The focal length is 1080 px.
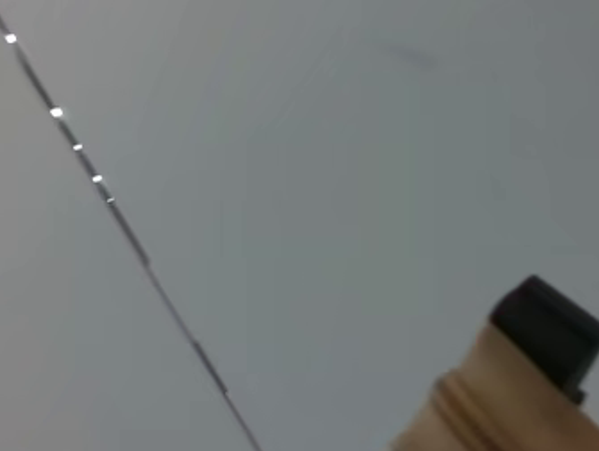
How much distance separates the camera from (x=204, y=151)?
0.75m

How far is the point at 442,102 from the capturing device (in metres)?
0.77

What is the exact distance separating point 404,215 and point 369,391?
0.409ft

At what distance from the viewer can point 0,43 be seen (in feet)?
2.46

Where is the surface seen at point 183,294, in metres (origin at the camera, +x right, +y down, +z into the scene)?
(-0.079, 0.047, 0.744)

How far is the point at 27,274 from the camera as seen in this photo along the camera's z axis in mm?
740

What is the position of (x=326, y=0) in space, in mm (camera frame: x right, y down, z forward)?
(19, -158, 765)

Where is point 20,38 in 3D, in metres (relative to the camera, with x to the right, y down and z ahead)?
(-0.188, -0.126, 0.752)

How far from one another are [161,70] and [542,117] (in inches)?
10.65

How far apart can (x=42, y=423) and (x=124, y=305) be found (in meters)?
0.09

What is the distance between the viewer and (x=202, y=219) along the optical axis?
749mm

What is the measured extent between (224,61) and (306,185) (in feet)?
0.34

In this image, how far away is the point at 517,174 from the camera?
0.76 meters

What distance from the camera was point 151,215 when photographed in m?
0.75

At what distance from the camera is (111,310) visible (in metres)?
0.74

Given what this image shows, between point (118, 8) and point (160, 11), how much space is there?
0.091ft

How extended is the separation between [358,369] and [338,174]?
13.7 centimetres

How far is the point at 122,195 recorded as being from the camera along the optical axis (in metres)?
0.75
